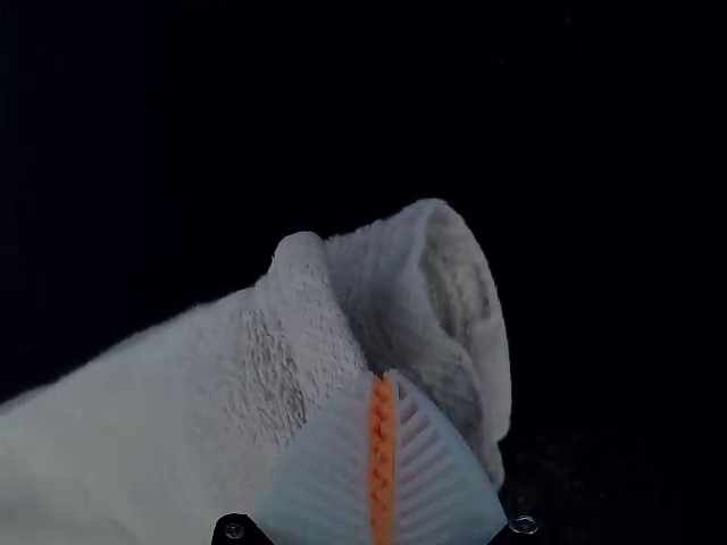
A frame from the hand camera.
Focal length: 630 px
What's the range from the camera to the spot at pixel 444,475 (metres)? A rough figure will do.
0.11 m.
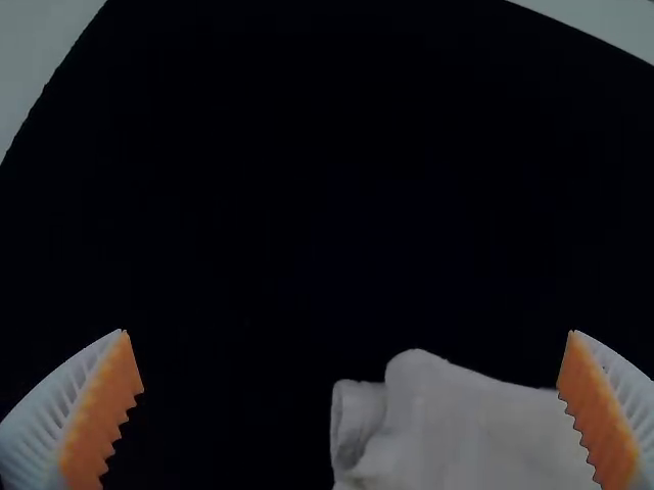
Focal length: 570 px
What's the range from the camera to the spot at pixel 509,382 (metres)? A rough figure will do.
0.36 m.
